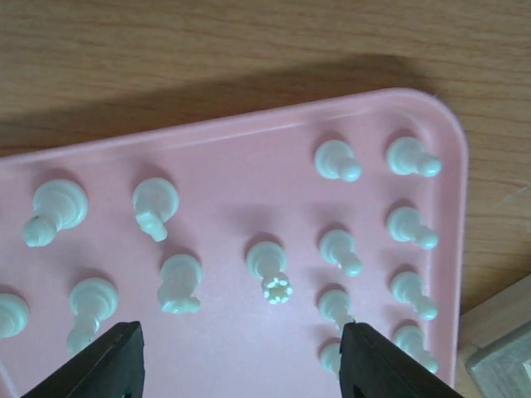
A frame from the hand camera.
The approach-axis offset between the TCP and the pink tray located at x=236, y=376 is 0.07 m.
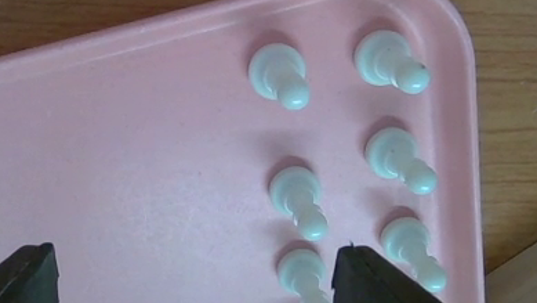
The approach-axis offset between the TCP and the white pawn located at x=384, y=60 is 0.06 m.
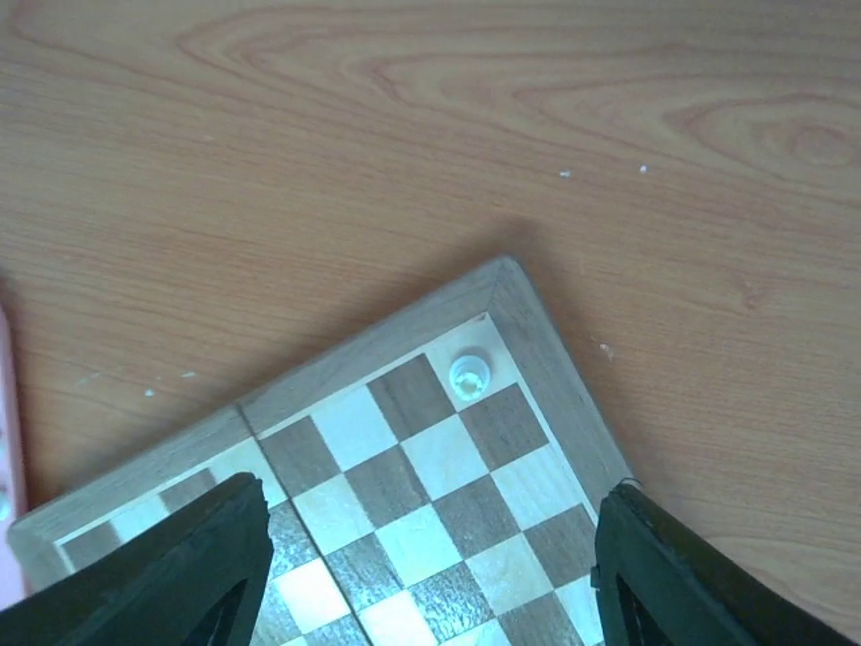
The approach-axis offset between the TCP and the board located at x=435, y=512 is 0.11 m.
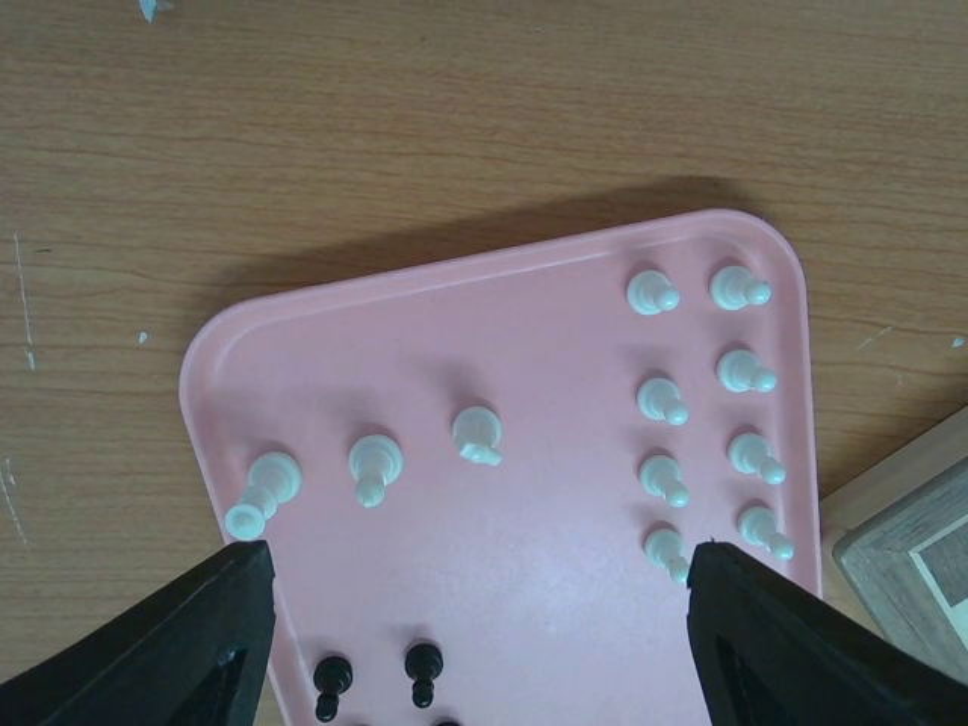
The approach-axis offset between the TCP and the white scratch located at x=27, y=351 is 0.12 m.
